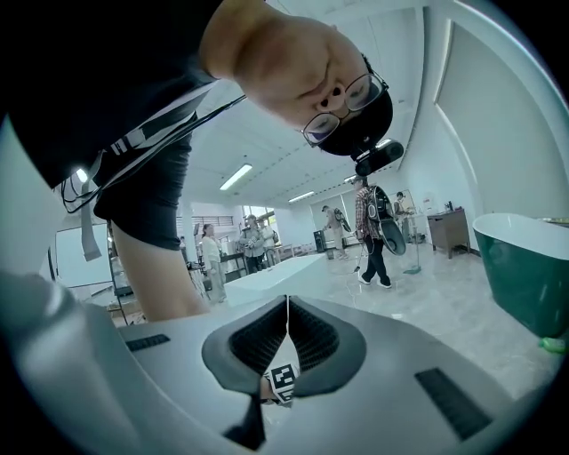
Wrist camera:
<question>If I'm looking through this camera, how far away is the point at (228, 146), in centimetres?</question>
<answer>It's about 221.4 centimetres away.</answer>
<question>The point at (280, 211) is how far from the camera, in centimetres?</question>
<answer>The point at (280, 211) sits about 497.3 centimetres away.</answer>
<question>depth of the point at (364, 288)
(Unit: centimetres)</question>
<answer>About 171.6 centimetres.</answer>
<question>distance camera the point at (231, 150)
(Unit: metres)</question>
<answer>Its depth is about 2.365 metres.</answer>
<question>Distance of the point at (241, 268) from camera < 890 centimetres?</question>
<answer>yes</answer>
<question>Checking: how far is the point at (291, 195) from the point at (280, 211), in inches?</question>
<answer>30.0 inches</answer>
